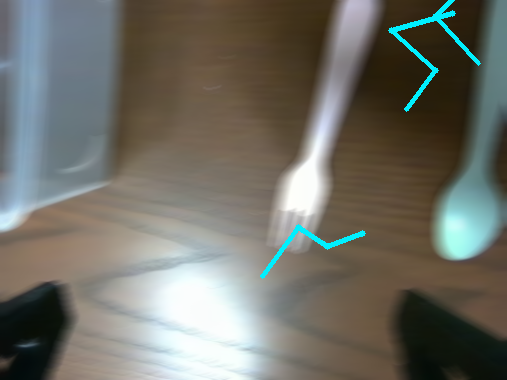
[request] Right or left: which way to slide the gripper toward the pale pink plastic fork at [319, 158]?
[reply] Right
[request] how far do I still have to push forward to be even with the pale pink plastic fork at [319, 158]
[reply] 131 millimeters
